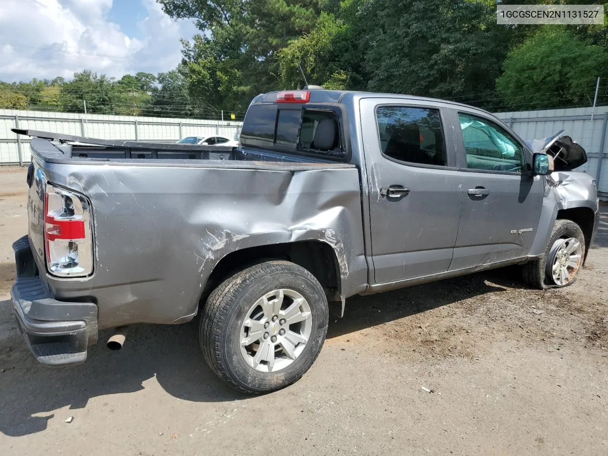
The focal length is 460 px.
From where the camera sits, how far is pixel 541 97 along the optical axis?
18172mm

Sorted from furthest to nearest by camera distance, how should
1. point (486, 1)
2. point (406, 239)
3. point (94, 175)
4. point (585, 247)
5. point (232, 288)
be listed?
1. point (486, 1)
2. point (585, 247)
3. point (406, 239)
4. point (232, 288)
5. point (94, 175)

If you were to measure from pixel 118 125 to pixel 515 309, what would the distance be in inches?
896

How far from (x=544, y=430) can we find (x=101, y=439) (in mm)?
2547

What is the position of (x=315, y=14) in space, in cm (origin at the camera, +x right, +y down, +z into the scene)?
(82, -1574, 3406)

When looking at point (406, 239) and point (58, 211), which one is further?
point (406, 239)

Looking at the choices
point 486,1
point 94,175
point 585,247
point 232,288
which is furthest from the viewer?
point 486,1

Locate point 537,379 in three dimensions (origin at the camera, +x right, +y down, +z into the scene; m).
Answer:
(1.65, 1.07, 3.27)

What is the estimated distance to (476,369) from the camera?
3.39 m

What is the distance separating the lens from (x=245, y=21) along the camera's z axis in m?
37.3

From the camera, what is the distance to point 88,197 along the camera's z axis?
2301 mm

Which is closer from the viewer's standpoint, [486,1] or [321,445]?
[321,445]

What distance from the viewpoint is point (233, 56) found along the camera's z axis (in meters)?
42.5

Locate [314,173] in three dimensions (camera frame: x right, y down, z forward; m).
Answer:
(0.07, -0.35, 2.99)

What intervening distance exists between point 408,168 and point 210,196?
1.60 meters

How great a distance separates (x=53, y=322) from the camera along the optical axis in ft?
7.66

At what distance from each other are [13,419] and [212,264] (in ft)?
4.89

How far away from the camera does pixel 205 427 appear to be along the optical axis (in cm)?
269

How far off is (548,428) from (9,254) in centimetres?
629

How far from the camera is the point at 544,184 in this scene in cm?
447

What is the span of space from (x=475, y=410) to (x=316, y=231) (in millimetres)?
1504

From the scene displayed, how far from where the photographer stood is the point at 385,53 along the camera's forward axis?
23.8 meters

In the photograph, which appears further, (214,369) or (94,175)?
(214,369)
